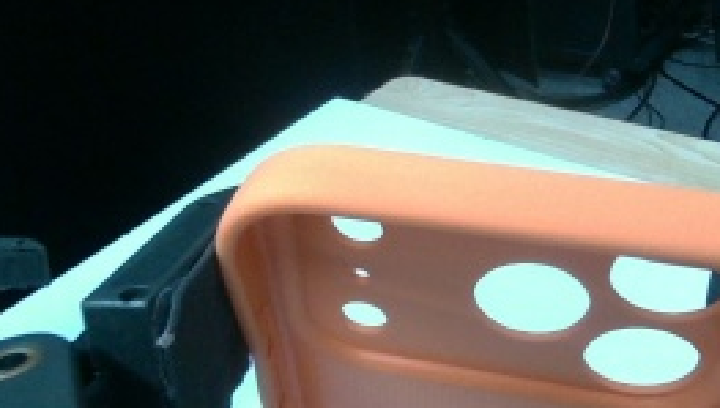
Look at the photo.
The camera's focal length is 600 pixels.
At what distance from the camera does point (461, 406) appear? (Unit: meters)
Answer:
Approx. 0.09m.
Which is farther out, point (494, 86) or point (255, 286)?
Answer:
Point (494, 86).
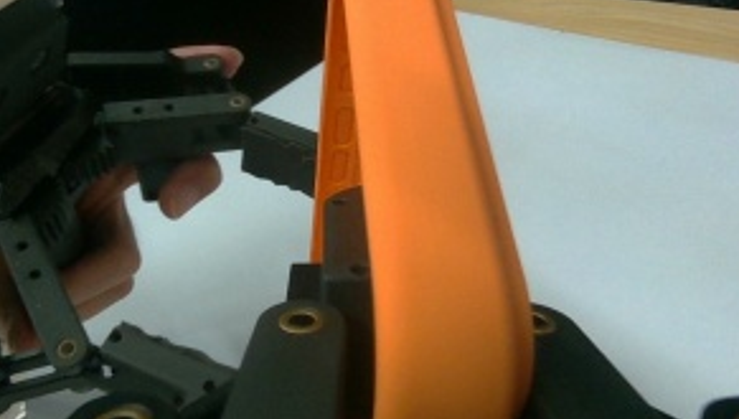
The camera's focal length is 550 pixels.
At what distance from the camera does point (405, 87) appear? (Unit: meters)
Answer:
Approx. 0.08m.
Which is farther out, point (204, 156) or point (364, 97)?
Answer:
Point (204, 156).
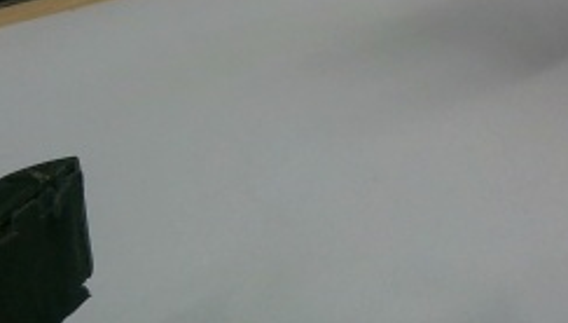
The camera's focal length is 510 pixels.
At what distance from the camera does point (195, 12) appear? (Unit: meters)
Answer:
Approx. 0.38m.
Which is farther out, point (26, 242) or point (269, 207)?
Answer:
Point (269, 207).
